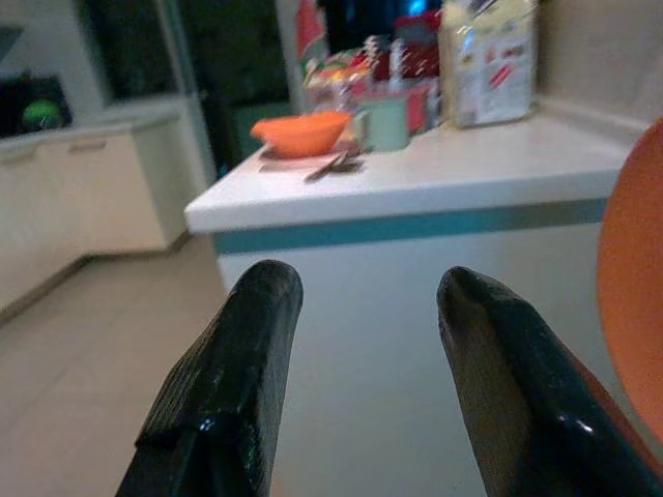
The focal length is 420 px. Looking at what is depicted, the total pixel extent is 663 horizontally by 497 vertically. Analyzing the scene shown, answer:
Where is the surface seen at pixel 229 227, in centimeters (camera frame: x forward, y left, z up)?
(54.4, 13.7, 2.8)

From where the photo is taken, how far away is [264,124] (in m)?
0.81

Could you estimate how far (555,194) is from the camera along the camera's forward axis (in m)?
0.49

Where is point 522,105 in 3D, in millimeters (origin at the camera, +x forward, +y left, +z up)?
(779, -348, 268)

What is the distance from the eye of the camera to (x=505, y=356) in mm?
66

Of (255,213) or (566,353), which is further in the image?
(255,213)

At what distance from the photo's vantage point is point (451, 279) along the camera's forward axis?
0.315 feet

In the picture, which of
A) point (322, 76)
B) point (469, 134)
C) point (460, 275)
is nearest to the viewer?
point (460, 275)

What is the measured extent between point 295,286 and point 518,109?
81.5 cm

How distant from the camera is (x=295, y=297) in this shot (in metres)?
0.10

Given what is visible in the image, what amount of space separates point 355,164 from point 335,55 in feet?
1.67

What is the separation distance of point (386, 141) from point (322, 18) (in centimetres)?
48.1

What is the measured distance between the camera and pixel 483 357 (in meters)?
0.07

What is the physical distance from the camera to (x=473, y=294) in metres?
0.08

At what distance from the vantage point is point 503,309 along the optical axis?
0.07 m

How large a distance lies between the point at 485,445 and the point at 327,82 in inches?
35.12

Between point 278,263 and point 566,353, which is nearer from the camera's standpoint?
point 566,353

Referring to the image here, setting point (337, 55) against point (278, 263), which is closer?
point (278, 263)

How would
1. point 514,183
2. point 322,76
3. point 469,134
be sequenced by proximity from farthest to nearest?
point 322,76, point 469,134, point 514,183

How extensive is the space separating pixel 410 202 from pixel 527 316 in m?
0.45

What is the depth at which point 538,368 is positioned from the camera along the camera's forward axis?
6.2 cm

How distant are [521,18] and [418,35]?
231 mm

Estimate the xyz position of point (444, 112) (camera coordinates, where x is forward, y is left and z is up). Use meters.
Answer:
(0.853, -0.222, 0.277)
